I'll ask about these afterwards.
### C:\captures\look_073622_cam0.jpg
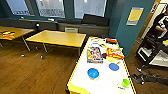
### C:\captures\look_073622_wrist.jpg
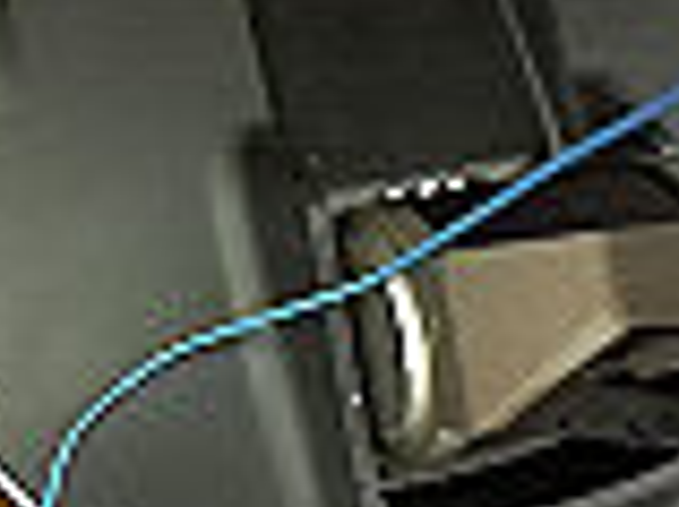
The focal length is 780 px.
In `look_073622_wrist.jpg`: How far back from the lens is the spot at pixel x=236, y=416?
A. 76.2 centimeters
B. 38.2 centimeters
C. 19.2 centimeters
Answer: B
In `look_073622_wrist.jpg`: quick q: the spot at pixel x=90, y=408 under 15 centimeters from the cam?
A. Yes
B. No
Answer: B
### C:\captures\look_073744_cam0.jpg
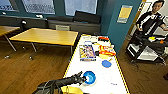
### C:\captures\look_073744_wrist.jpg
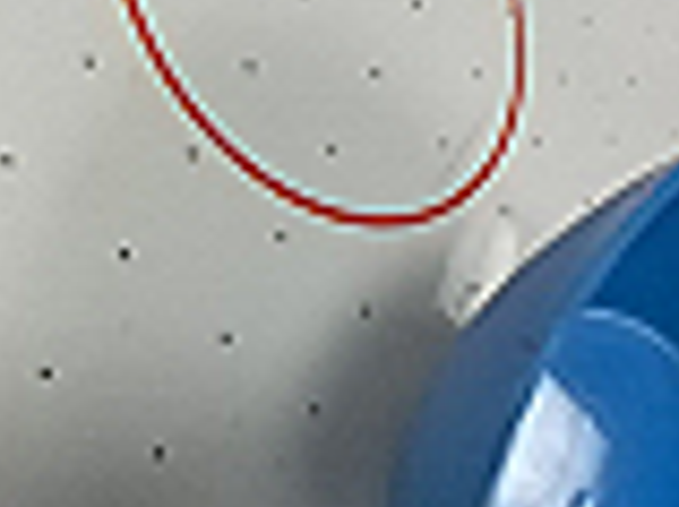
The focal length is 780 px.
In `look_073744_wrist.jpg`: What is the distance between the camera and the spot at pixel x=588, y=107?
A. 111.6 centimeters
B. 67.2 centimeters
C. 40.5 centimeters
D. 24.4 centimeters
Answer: D
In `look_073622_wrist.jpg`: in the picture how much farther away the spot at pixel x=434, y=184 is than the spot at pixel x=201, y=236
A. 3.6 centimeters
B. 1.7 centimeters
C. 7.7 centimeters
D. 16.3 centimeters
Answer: C
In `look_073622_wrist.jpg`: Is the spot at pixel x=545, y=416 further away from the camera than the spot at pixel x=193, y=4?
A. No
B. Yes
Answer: A
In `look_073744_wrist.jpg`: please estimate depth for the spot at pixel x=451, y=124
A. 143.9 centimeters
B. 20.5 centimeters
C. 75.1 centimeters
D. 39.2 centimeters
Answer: B
